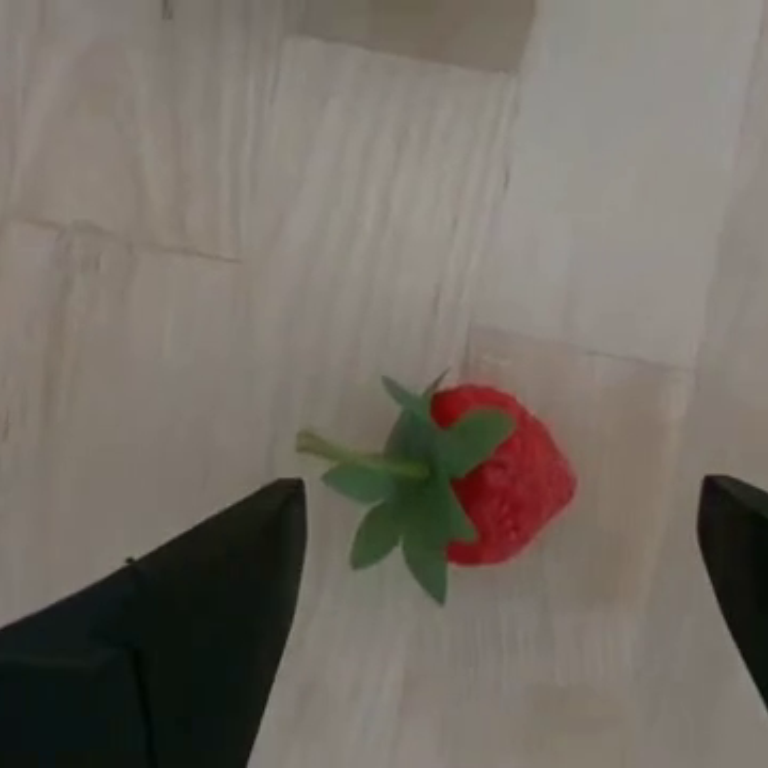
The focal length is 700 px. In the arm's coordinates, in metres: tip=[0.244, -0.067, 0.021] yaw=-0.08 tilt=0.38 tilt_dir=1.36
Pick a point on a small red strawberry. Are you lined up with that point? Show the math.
Small red strawberry: pixel (466, 483)
Spot straight below the gripper: (496, 500)
Gap right in the image: about -0.005 m
Gap up in the image: about 0.003 m
Image right, in the arm's axes = (cos(yaw), sin(yaw)) = (cos(-0.08), sin(-0.08)) = (0.997, -0.080)
Image up, in the arm's axes = (-sin(yaw), cos(yaw)) = (0.080, 0.997)
Move = gap right * image right + gap up * image up = -0.005 * (0.997, -0.080) + 0.003 * (0.080, 0.997) = (-0.005, 0.003) m
Goal = tip + move = (0.244, -0.067) + (-0.005, 0.003) = (0.239, -0.064) m
Distance to move = sqrt((-0.005)^2 + 0.003^2) = 0.006 m
Lined up (within 0.02 m)? 0.006 < 0.02, so yes
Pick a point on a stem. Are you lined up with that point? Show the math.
Stem: pixel (314, 444)
Spot straight below the gripper: (496, 500)
Gap right in the image: about -0.033 m
Gap up in the image: about 0.007 m
Image right, in the arm's axes = (cos(yaw), sin(yaw)) = (cos(-0.08), sin(-0.08)) = (0.997, -0.080)
Image up, in the arm's axes = (-sin(yaw), cos(yaw)) = (0.080, 0.997)
Move = gap right * image right + gap up * image up = -0.033 * (0.997, -0.080) + 0.007 * (0.080, 0.997) = (-0.032, 0.010) m
Goal = tip + move = (0.244, -0.067) + (-0.032, 0.010) = (0.212, -0.057) m
Distance to move = sqrt((-0.032)^2 + 0.010^2) = 0.034 m
Lined up (within 0.02 m)? 0.034 >= 0.02, so no
